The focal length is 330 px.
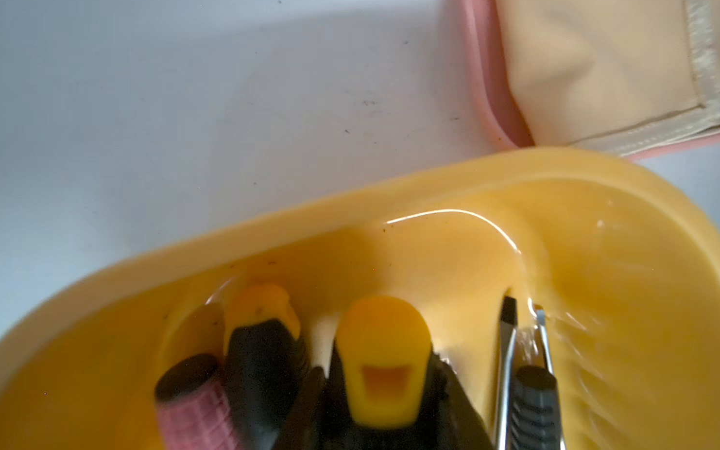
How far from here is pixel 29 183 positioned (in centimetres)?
11.4

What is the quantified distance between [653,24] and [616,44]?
1.7cm

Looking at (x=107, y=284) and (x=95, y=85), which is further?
(x=95, y=85)

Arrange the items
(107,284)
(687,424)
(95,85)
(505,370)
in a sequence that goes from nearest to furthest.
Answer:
(107,284) < (687,424) < (95,85) < (505,370)

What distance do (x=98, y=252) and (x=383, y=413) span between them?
0.360ft

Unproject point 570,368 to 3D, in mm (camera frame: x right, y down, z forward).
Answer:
(82, 52, 129)

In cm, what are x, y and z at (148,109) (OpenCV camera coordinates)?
(-7.2, -3.8, 11.3)

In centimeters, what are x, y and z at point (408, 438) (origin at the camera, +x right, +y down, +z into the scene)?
(1.1, 4.3, 7.4)

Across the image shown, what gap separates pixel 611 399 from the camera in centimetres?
11.1

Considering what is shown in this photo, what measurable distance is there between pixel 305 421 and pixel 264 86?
0.315ft

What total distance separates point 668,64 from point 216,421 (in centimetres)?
19.5

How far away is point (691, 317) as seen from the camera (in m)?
0.073

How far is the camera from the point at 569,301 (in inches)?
4.67

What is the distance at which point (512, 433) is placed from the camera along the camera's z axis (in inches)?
5.17

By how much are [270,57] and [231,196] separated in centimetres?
4.8

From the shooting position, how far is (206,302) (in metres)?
0.120

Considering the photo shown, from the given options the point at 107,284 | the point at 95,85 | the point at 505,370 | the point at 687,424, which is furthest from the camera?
the point at 505,370

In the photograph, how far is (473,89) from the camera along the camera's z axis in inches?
4.58

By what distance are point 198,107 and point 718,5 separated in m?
0.199

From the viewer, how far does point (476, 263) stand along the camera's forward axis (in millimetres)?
126

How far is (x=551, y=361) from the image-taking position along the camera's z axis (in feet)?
0.430

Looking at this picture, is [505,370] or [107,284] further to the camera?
[505,370]

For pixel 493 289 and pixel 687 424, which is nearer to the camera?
pixel 687 424
